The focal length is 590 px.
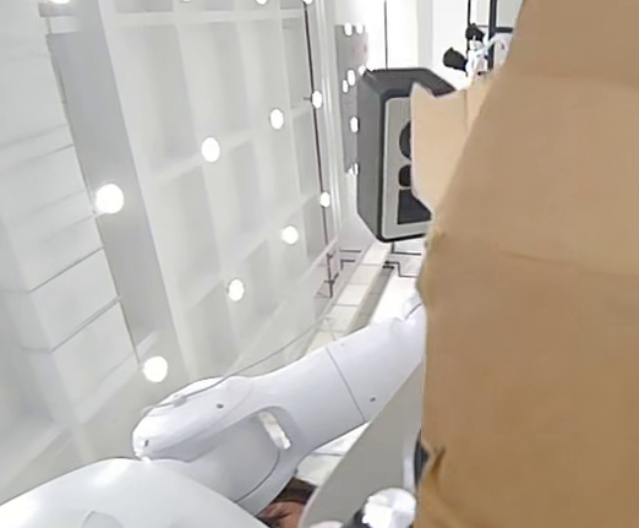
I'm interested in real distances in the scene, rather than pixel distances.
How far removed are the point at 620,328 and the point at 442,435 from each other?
27mm

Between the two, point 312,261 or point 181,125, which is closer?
point 181,125

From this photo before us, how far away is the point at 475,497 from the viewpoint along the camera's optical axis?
0.203 ft

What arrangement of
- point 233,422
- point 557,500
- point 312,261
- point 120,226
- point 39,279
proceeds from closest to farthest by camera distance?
point 557,500 < point 233,422 < point 39,279 < point 120,226 < point 312,261

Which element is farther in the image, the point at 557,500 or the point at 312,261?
the point at 312,261

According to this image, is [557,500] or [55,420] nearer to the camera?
[557,500]

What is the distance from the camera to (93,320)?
5.457 m

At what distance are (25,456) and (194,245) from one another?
101.51 inches

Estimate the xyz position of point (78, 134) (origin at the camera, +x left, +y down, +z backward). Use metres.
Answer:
(2.033, -1.080, -5.848)

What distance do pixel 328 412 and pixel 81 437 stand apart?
5.145 metres

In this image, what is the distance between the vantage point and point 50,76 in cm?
534.4

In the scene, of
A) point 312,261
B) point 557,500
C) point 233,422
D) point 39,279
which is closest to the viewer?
point 557,500

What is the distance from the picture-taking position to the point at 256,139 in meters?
7.453

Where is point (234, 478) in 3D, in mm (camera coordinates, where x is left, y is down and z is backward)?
(84, 202, -562)

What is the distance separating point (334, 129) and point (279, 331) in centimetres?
284.2

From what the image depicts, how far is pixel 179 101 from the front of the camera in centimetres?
650.3

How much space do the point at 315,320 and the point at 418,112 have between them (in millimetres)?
7365

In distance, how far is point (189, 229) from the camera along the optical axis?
6552mm

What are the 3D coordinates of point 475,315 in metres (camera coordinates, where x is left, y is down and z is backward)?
(-0.019, 0.006, -0.072)

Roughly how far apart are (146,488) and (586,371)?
41.9 centimetres

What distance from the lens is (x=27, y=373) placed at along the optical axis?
16.886 feet

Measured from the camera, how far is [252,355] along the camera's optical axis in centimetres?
695.1

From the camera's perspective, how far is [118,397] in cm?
557.4
